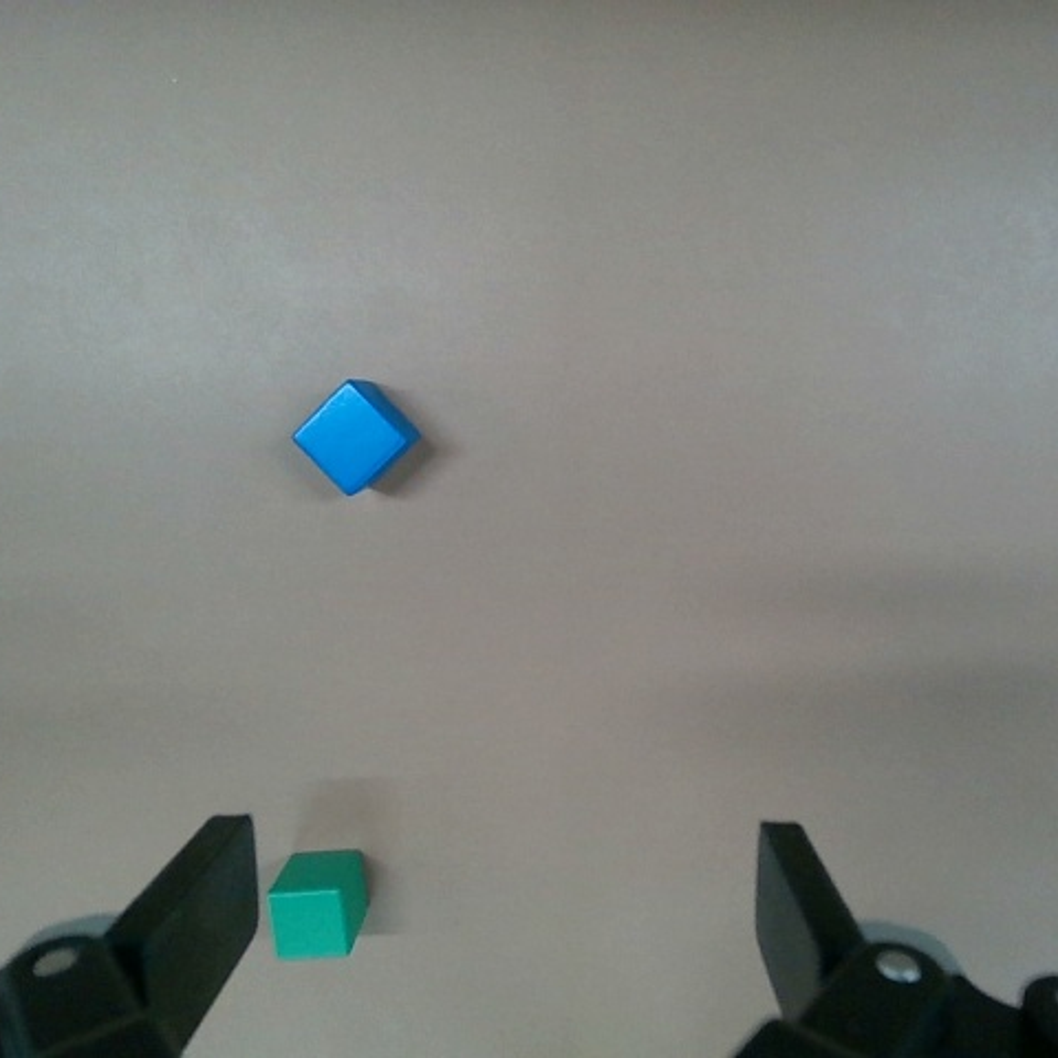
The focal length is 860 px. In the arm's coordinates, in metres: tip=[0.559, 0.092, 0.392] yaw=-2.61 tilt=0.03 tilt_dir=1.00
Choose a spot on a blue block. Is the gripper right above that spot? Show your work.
Blue block: at (358, 430)
Going straight down, the gripper lands at: (563, 546)
Offset right in the picture ≈ -0.117 m
Offset up in the picture ≈ 0.077 m
Picture right, in the arm's axes = (cos(yaw), sin(yaw)) = (cos(-2.61), sin(-2.61)) = (-0.862, -0.507)
Picture up, in the arm's axes = (-sin(yaw), cos(yaw)) = (0.507, -0.862)
Move = offset right · picture right + offset up · picture up = -0.117 · (-0.862, -0.507) + 0.077 · (0.507, -0.862) = (0.140, -0.007) m
Target = tip + move = (0.559, 0.092) + (0.140, -0.007) = (0.699, 0.085) m
Length of the move = √(0.140² + (-0.007)²) = 0.140 m
Lined up (within 0.02 m)? 0.140 ≥ 0.02, so no
